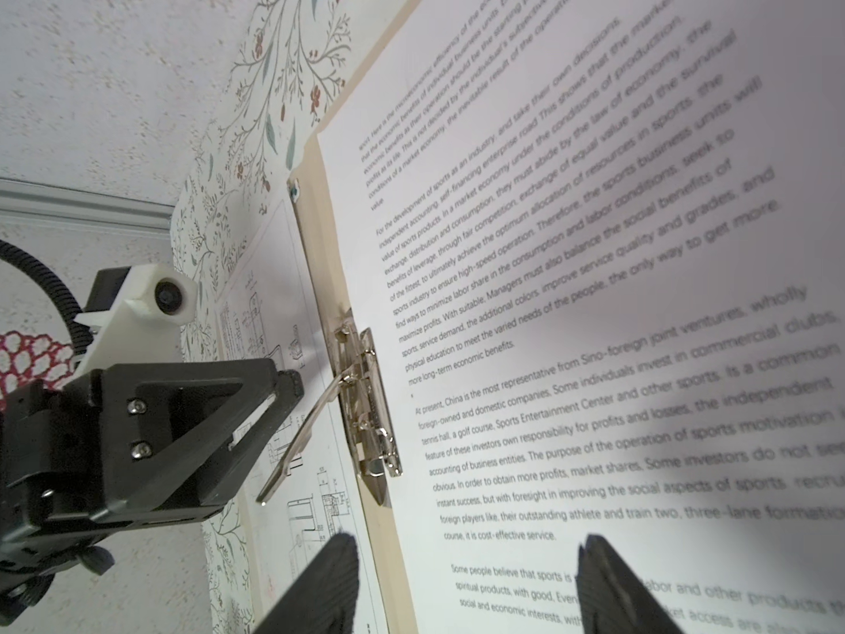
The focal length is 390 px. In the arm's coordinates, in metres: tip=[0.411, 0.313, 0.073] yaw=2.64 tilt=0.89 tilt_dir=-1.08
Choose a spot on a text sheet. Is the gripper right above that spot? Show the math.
Text sheet: at (636, 300)
Where the gripper would land: (569, 495)
Error right in the image ≈ 0.021 m
Error up in the image ≈ 0.059 m
Image right, in the arm's axes = (cos(yaw), sin(yaw)) = (cos(2.64), sin(2.64)) = (-0.877, 0.481)
Image up, in the arm's axes = (-sin(yaw), cos(yaw)) = (-0.481, -0.877)
Move = error right × image right + error up × image up = 0.021 × (-0.877, 0.481) + 0.059 × (-0.481, -0.877) = (-0.047, -0.042) m
Goal = tip + move = (0.411, 0.313) + (-0.047, -0.042) = (0.364, 0.271) m
Distance to move = √((-0.047)² + (-0.042)²) = 0.063 m
Lined up (within 0.02 m)? 0.063 ≥ 0.02, so no
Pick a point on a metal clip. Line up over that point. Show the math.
Metal clip: at (367, 407)
Where the gripper would land: (569, 495)
Error right in the image ≈ -0.114 m
Error up in the image ≈ 0.013 m
Image right, in the arm's axes = (cos(yaw), sin(yaw)) = (cos(2.64), sin(2.64)) = (-0.877, 0.481)
Image up, in the arm's axes = (-sin(yaw), cos(yaw)) = (-0.481, -0.877)
Move = error right × image right + error up × image up = -0.114 × (-0.877, 0.481) + 0.013 × (-0.481, -0.877) = (0.094, -0.066) m
Goal = tip + move = (0.411, 0.313) + (0.094, -0.066) = (0.505, 0.247) m
Distance to move = √(0.094² + (-0.066)²) = 0.115 m
Lined up to begin with (within 0.02 m)? 0.115 ≥ 0.02, so no
